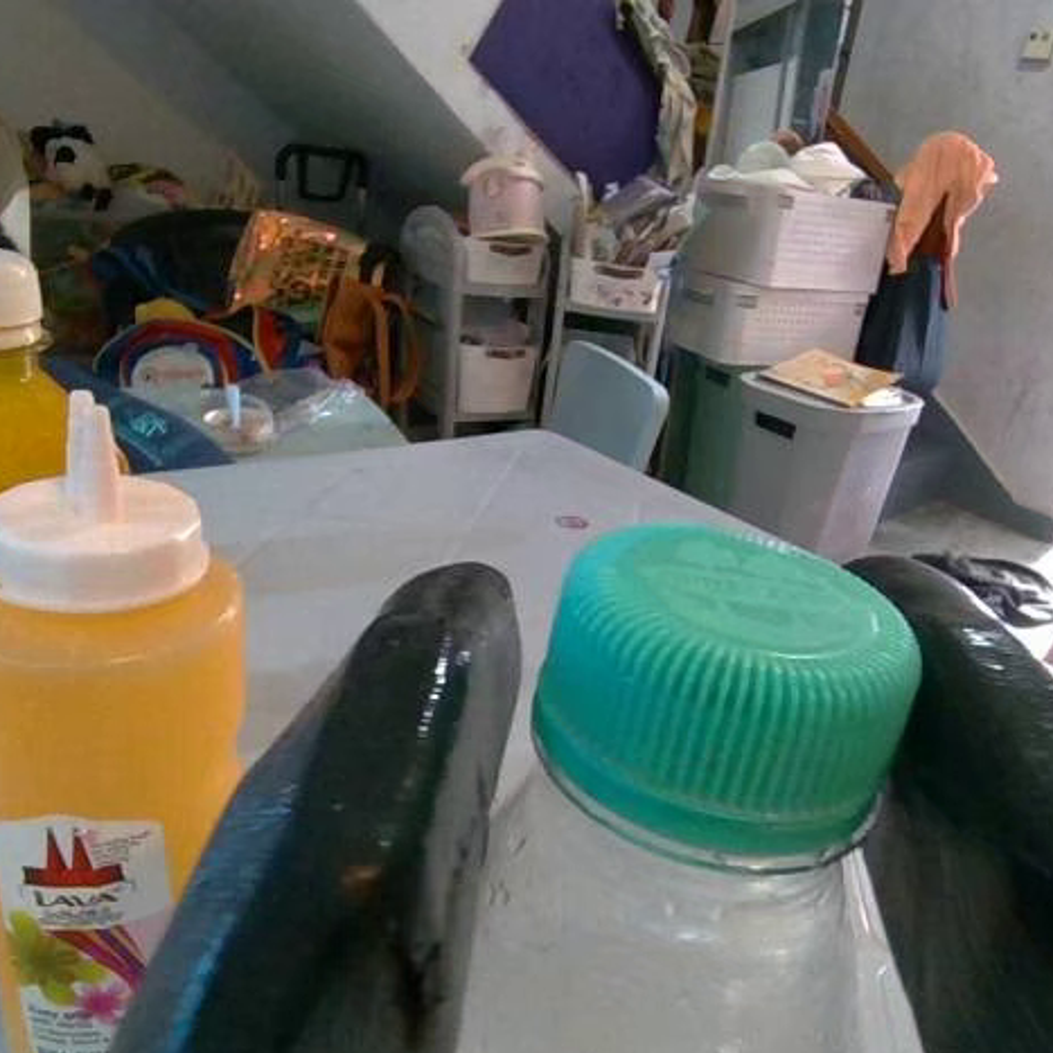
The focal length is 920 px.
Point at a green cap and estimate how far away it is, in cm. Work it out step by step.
Position in the image: (729, 677)
Edges: (550, 644), (896, 739)
Size in pixels = √((896 - 550)² + (739 - 644)²) = 359 px
Actual size ≈ 2.9 cm
Depth = focal length × actual size / size in pixels = 920 × 2.9 / 359 = 7.4 cm
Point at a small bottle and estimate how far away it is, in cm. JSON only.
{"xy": [89, 630], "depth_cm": 16.5}
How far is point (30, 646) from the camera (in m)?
0.160
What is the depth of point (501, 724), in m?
0.079
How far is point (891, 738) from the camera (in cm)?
7.4
